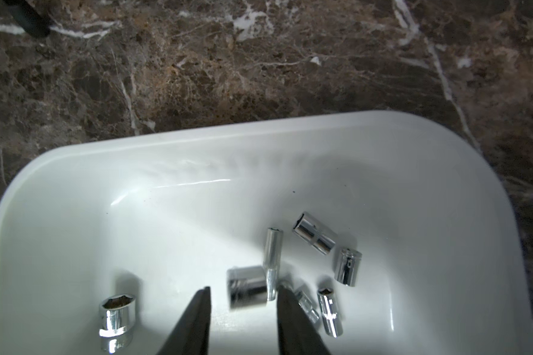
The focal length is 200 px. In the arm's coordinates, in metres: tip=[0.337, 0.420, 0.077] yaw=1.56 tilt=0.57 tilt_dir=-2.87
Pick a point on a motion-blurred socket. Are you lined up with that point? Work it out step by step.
Motion-blurred socket: at (246, 276)
Where the gripper would land: (255, 261)
Error right in the picture ≈ -0.007 m
Error up in the picture ≈ -0.011 m
Picture right, in the arm's axes = (cos(yaw), sin(yaw)) = (cos(1.56), sin(1.56)) = (0.011, 1.000)
Picture up, in the arm's axes = (-sin(yaw), cos(yaw)) = (-1.000, 0.011)
Move = error right × picture right + error up × picture up = -0.007 × (0.011, 1.000) + (-0.011) × (-1.000, 0.011) = (0.011, -0.007) m
Goal = tip + move = (0.337, 0.420) + (0.011, -0.007) = (0.348, 0.413) m
Length of the move = √(0.011² + (-0.007)²) = 0.013 m
Lined up (within 0.02 m)? 0.013 < 0.02, so yes
